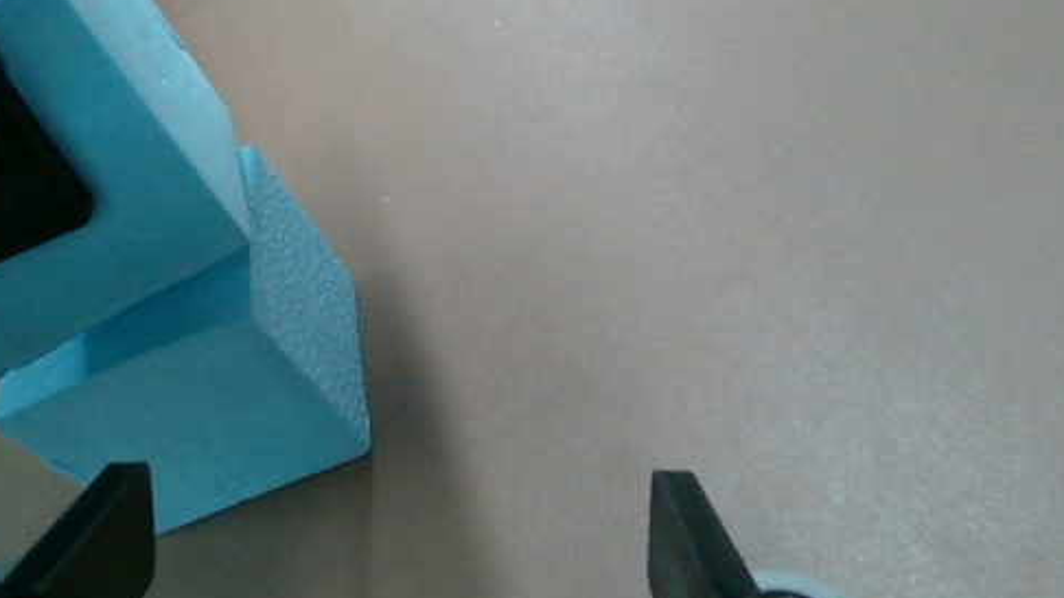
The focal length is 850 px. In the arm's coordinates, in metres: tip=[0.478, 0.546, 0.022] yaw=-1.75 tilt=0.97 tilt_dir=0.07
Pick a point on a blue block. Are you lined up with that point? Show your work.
Blue block: at (224, 382)
Spot straight below the gripper: (464, 547)
Gap right in the image ≈ -0.037 m
Gap up in the image ≈ 0.024 m
Image right, in the arm's axes = (cos(yaw), sin(yaw)) = (cos(-1.75), sin(-1.75)) = (-0.178, -0.984)
Image up, in the arm's axes = (-sin(yaw), cos(yaw)) = (0.984, -0.178)
Move = gap right × image right + gap up × image up = -0.037 × (-0.178, -0.984) + 0.024 × (0.984, -0.178) = (0.030, 0.032) m
New position = tip + move = (0.478, 0.546) + (0.030, 0.032) = (0.508, 0.578) m
Length of the move = √(0.030² + 0.032²) = 0.044 m
Lined up (within 0.02 m)? 0.044 ≥ 0.02, so no
